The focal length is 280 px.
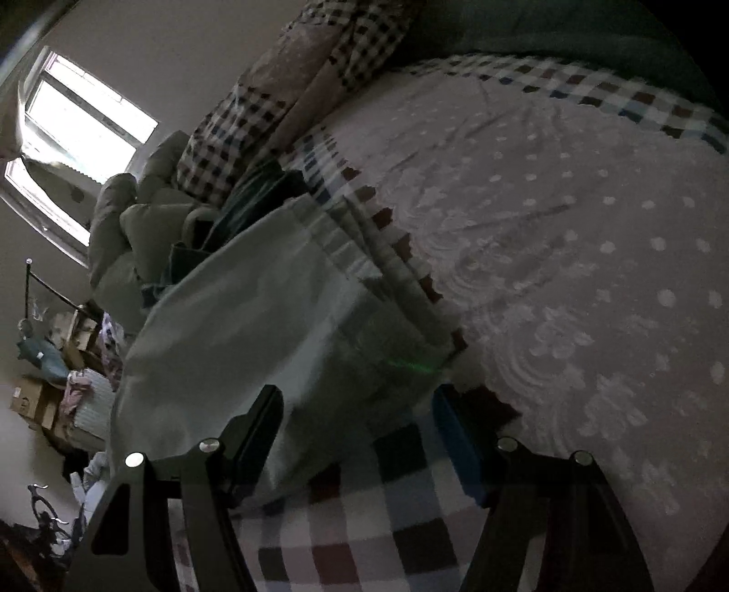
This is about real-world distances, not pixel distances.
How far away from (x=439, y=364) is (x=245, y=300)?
175 millimetres

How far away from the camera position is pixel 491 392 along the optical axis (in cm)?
10.8

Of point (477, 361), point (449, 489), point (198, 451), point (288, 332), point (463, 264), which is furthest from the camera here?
point (288, 332)

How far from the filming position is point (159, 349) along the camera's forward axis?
237 mm

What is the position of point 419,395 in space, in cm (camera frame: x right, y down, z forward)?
(2.9, 3.7, 12.8)

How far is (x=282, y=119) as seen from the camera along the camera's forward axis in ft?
1.70

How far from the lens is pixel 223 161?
0.55 meters

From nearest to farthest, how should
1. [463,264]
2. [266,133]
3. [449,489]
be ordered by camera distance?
[449,489]
[463,264]
[266,133]

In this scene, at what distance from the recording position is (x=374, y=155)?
0.29 metres

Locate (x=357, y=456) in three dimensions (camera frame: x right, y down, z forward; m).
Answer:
(-0.001, 0.072, 0.132)

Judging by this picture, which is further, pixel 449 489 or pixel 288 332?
pixel 288 332

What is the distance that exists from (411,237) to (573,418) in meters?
0.16

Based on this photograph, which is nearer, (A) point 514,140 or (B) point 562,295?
(B) point 562,295

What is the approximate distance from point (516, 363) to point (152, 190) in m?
0.83

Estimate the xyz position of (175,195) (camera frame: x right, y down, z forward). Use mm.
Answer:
(-471, -308, 554)

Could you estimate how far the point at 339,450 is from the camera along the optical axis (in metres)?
0.14

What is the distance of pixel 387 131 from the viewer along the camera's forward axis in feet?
1.00

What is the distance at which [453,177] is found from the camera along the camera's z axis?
20.3cm

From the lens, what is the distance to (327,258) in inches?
8.50

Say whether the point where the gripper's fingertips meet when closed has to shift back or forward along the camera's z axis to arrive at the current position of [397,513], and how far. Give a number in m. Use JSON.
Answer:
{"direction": "back", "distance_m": 0.027}

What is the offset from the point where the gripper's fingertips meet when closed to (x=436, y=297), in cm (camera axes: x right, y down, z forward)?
(4.5, -4.8, 3.6)

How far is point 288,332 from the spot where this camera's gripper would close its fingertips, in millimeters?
102

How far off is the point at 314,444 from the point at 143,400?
0.24 meters

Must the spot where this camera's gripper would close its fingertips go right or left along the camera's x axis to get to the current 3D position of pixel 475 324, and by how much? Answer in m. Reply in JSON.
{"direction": "right", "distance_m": 0.059}

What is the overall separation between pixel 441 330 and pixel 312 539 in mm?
139

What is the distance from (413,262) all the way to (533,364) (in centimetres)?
11.1
